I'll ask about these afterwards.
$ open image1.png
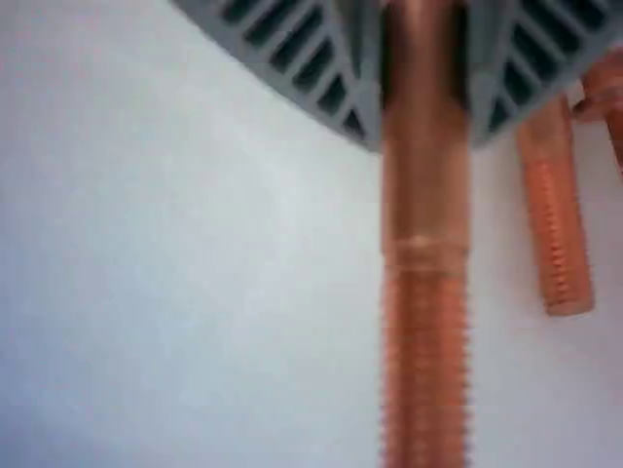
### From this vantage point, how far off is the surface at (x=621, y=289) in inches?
5.9 in

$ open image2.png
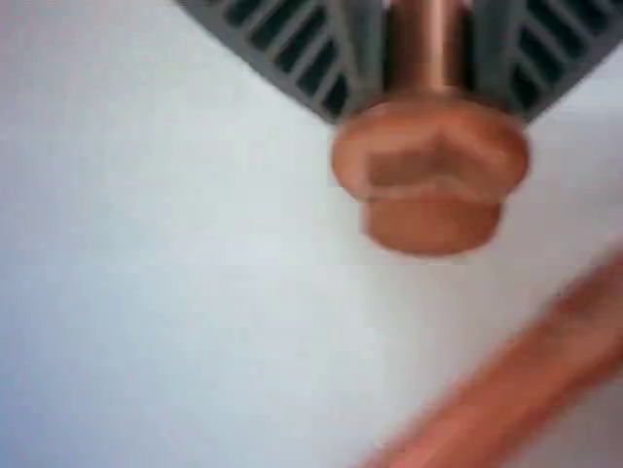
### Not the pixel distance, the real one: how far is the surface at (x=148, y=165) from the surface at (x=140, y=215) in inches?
0.7 in

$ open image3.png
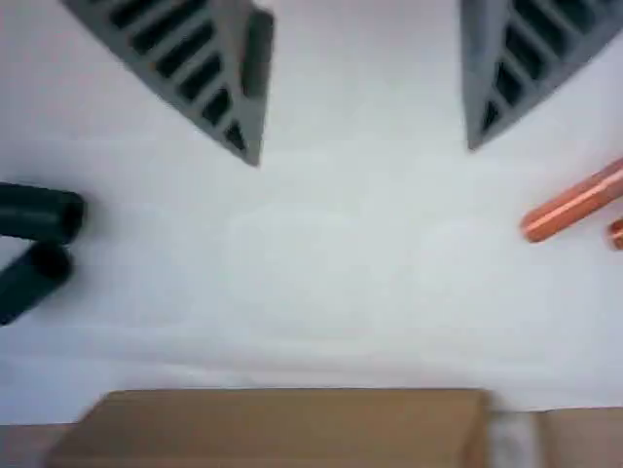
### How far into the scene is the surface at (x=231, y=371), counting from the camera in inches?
9.8 in

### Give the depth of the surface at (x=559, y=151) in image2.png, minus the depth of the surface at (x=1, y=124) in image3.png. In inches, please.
-4.4 in

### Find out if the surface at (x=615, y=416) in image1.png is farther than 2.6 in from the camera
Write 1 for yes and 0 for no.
1

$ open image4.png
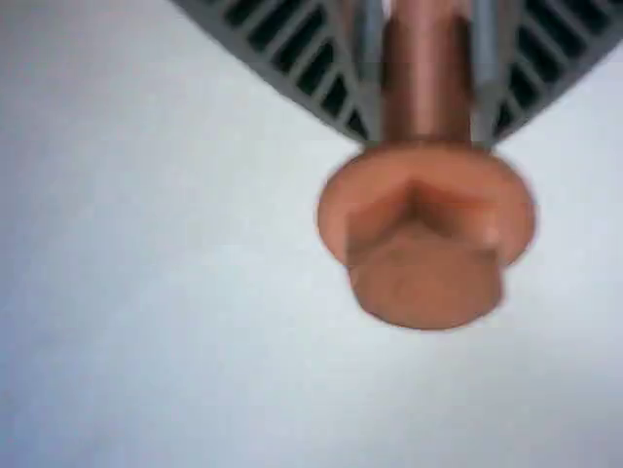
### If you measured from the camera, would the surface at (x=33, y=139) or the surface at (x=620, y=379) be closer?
the surface at (x=33, y=139)

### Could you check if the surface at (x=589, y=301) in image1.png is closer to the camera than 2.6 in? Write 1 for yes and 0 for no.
0

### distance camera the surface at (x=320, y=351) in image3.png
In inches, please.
9.6 in

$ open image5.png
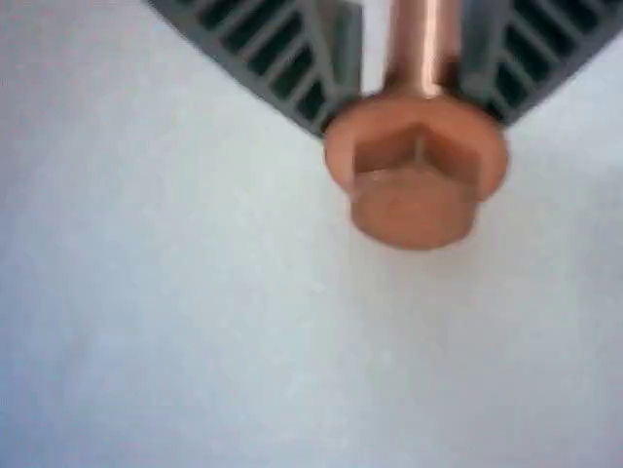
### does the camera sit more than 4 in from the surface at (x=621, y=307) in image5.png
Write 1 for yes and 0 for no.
1

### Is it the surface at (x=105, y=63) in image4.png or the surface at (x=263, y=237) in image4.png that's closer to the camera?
the surface at (x=105, y=63) in image4.png

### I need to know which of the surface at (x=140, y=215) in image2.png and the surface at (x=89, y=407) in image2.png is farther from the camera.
the surface at (x=89, y=407) in image2.png

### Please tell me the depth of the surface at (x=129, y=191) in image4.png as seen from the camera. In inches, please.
6.6 in

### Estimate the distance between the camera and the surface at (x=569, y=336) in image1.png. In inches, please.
6.3 in

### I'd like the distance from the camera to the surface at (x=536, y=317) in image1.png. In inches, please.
6.4 in

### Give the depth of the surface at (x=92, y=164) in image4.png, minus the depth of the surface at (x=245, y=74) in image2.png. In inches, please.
1.4 in

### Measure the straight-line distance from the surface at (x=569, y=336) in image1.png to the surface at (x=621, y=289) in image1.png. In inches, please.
0.9 in

